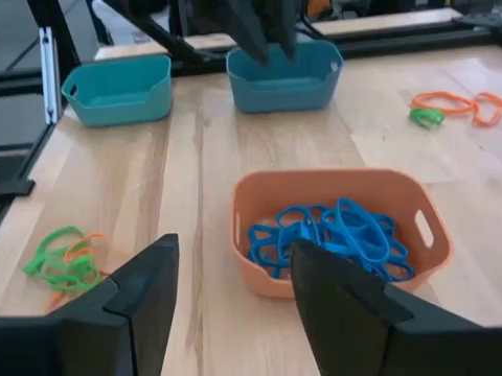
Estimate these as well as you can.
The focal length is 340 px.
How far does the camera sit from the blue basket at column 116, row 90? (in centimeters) Its depth is about 55.4 centimeters.
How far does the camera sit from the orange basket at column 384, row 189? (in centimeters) Its depth is about 29.7 centimeters.
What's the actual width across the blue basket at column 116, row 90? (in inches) Approximately 5.7 inches.
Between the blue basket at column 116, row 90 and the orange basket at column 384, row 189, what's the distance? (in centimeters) About 42.9 centimeters apart.
